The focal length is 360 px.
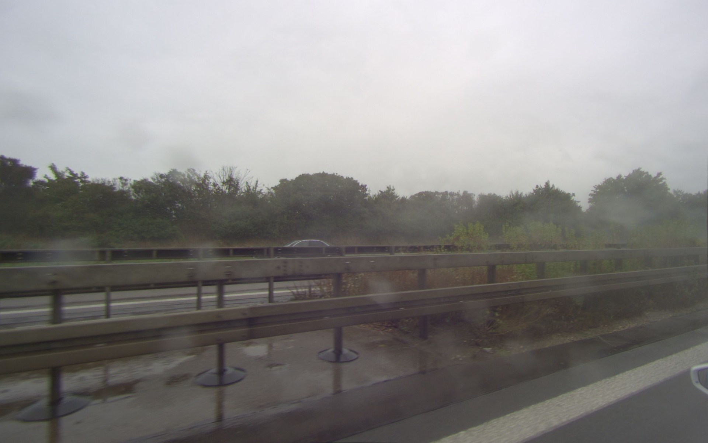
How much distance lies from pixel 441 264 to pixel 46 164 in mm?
31280

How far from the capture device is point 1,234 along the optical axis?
68.4 ft

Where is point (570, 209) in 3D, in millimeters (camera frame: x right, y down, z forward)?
(28582, -1819, 48513)

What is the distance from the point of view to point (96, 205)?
24.4 meters

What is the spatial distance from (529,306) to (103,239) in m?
24.9

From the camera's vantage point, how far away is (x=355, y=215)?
34.0 meters

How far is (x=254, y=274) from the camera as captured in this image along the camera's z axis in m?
3.64

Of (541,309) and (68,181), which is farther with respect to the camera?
(68,181)

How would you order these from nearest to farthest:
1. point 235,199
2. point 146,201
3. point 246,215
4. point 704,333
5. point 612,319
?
point 704,333 → point 612,319 → point 146,201 → point 246,215 → point 235,199

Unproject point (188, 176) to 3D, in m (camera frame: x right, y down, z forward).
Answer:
(-13.41, -3.66, 28.89)

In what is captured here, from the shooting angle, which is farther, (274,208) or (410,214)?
(410,214)

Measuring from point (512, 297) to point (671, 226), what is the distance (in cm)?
646

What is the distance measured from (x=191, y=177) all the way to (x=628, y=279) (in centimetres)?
2899

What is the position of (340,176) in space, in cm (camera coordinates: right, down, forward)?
(-151, -436, 3473)

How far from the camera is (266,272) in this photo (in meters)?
3.72

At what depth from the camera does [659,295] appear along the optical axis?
26.4 feet

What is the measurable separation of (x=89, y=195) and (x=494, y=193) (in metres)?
41.6

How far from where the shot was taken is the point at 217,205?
2885cm

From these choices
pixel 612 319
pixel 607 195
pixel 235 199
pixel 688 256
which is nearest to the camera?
pixel 612 319

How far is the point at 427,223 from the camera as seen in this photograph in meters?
37.2

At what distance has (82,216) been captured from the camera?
23619 millimetres

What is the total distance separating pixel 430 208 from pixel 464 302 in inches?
1409
